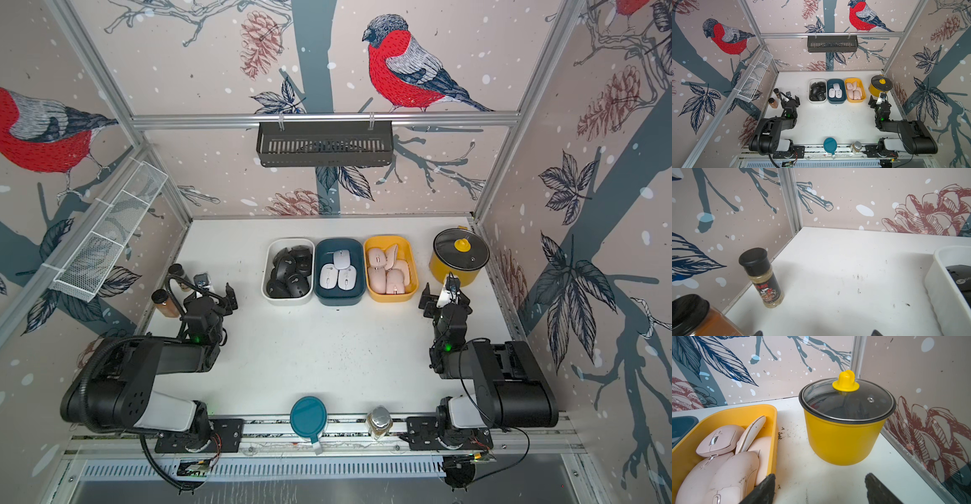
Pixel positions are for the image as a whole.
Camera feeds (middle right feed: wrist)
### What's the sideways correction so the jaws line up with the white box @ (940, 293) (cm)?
17.9 cm to the right, roughly.

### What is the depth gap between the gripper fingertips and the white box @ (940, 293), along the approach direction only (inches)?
2.9 in forward.

